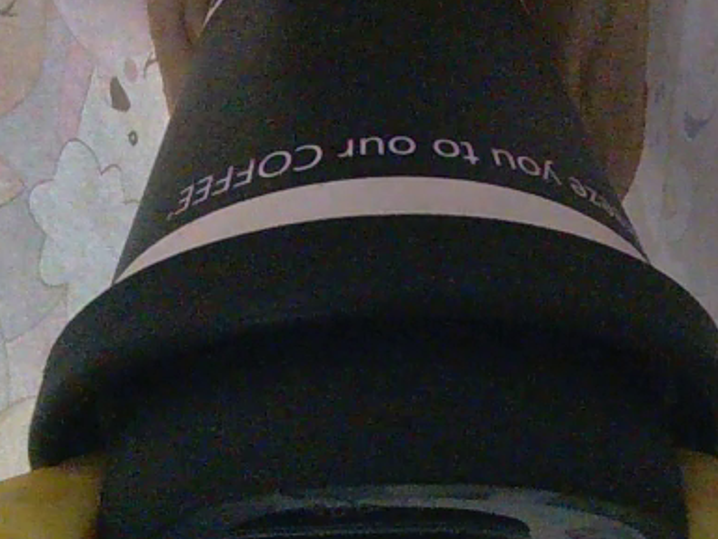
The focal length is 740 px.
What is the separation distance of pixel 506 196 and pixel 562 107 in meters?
0.030

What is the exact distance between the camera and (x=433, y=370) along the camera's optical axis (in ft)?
0.225

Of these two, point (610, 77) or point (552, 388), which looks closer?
point (552, 388)

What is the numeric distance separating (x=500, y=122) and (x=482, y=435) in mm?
40

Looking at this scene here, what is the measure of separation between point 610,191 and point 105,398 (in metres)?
0.067

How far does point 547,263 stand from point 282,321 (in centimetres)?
2.7

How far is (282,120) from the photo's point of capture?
0.088 metres

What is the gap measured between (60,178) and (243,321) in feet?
0.638

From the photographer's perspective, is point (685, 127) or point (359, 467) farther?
point (685, 127)

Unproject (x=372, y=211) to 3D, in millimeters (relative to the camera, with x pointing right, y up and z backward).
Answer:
(1, 6, -75)

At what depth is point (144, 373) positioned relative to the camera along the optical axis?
0.077m

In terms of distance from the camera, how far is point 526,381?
7.0cm

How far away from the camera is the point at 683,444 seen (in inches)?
3.67

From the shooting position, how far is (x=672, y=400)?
0.085 metres

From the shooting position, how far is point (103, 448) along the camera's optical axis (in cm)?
9.1

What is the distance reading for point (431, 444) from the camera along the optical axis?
0.065m

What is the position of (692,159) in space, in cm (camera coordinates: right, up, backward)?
(10.1, 3.3, -21.5)

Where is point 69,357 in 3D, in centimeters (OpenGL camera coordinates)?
(-3.0, -0.9, -7.9)

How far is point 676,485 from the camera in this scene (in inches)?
2.99
